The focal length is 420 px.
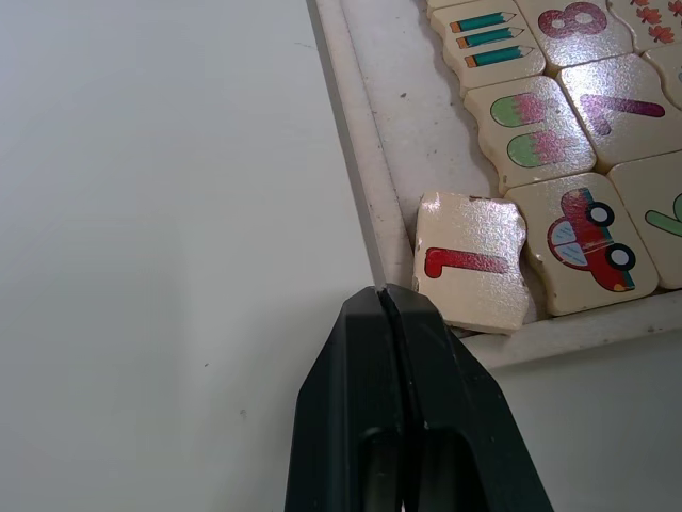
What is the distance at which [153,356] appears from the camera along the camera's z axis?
0.11 metres

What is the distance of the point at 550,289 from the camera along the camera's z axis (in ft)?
0.34

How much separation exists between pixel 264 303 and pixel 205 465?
0.137 feet

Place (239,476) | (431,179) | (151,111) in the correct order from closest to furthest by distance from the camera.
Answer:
(239,476)
(431,179)
(151,111)

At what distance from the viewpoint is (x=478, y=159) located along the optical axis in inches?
4.69

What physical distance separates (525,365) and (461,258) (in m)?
0.03

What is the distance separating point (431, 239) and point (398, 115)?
4.4 centimetres

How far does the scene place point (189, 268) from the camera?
0.391 feet

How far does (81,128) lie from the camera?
141mm

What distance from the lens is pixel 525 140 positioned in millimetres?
120

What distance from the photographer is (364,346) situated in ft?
0.24

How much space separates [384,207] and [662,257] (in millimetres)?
72

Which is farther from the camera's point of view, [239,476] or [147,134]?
[147,134]

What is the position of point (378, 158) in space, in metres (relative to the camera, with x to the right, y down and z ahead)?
(0.011, -0.028, 0.124)

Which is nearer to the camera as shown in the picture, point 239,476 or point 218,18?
point 239,476

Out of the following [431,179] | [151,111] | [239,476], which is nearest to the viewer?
[239,476]

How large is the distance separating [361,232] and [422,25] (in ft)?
0.26

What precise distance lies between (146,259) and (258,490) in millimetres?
69

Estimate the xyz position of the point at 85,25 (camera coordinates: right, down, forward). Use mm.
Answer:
(-99, -88, 160)

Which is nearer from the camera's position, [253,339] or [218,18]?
[253,339]

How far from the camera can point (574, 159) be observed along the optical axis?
0.381 feet

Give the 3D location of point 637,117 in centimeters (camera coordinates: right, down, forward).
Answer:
(8.5, -3.9, 11.9)

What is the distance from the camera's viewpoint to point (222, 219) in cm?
12.4
